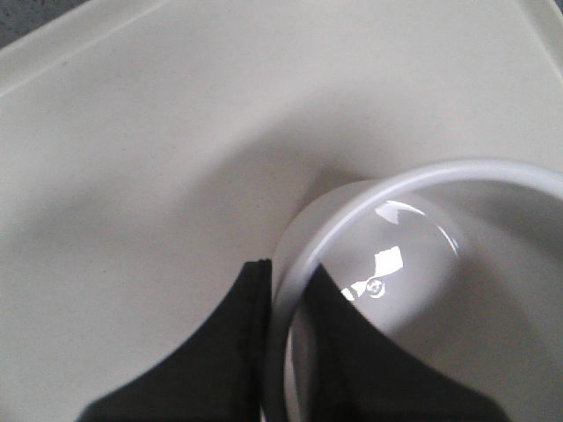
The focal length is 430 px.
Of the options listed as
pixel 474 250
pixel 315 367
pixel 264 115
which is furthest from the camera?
pixel 264 115

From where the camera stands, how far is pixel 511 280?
0.495ft

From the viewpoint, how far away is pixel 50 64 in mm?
171

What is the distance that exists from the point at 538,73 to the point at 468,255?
0.11m

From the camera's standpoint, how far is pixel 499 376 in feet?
0.48

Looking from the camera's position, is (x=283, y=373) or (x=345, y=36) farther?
(x=345, y=36)

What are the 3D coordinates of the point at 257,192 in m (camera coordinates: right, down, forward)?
(-0.011, 0.000, 0.185)

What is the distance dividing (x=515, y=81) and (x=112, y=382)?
0.23 m

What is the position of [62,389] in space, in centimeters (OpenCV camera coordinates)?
(-8.4, 7.5, 16.6)

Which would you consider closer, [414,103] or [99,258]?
[99,258]

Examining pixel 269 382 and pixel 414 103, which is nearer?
pixel 269 382

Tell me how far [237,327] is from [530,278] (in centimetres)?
10.8

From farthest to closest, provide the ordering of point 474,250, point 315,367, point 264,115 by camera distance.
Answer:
1. point 264,115
2. point 474,250
3. point 315,367

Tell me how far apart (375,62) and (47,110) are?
0.14m

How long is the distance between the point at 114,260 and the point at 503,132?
0.612ft

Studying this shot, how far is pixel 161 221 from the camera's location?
6.96 inches

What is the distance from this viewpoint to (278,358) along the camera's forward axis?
3.79 inches

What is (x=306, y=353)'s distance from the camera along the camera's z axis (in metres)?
0.10

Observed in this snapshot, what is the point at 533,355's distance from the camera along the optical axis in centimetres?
13.9

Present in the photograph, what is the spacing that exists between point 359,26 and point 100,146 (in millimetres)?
125

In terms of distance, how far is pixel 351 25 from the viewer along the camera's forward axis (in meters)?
0.20

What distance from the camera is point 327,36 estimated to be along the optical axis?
19.6 cm

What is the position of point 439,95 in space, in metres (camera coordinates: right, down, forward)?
(0.074, -0.045, 0.205)
